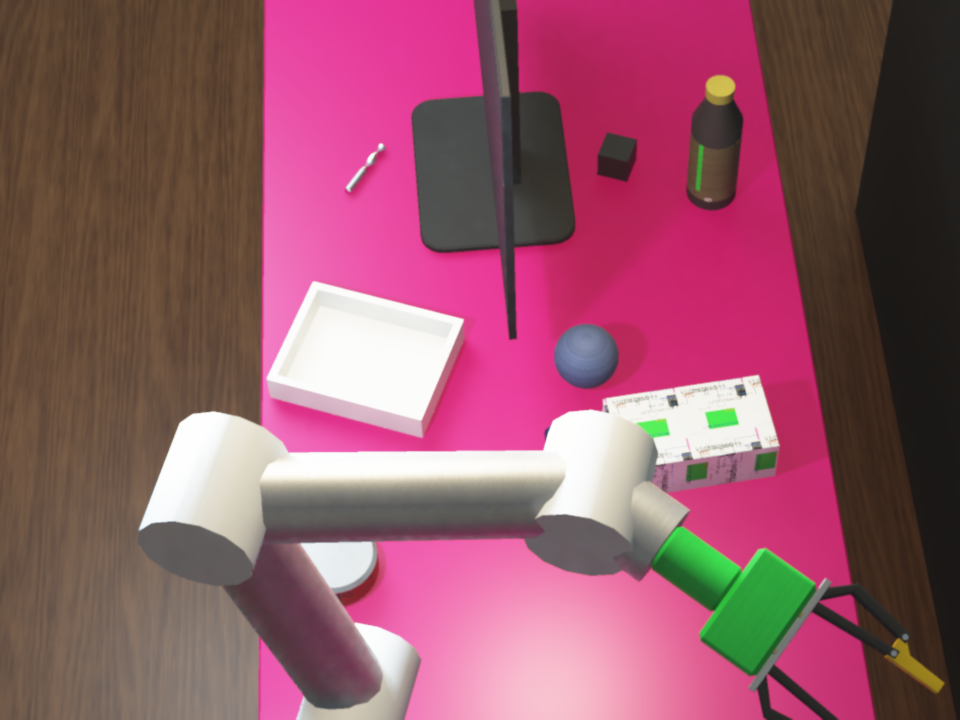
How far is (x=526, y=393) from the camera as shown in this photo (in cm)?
221.3

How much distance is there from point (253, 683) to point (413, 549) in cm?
75.7

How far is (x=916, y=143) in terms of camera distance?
276.5cm

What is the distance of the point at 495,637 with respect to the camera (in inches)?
80.67

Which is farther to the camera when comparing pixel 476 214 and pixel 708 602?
pixel 476 214

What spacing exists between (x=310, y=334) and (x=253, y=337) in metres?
0.867

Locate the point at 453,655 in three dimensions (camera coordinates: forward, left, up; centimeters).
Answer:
(203.9, 2.5, -28.2)

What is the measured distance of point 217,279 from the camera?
317.9 cm

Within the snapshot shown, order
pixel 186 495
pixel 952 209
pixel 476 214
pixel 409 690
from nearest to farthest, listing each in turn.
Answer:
pixel 186 495
pixel 409 690
pixel 476 214
pixel 952 209

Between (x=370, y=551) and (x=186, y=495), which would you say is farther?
(x=370, y=551)

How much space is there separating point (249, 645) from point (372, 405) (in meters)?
0.757

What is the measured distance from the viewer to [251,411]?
9.972 feet

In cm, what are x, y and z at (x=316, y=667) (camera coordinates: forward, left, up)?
(170.8, 13.1, -24.5)

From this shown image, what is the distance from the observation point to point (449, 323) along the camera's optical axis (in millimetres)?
2229

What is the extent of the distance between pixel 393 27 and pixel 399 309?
1.450ft

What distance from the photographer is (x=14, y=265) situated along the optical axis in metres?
3.206

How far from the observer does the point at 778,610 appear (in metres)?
1.623
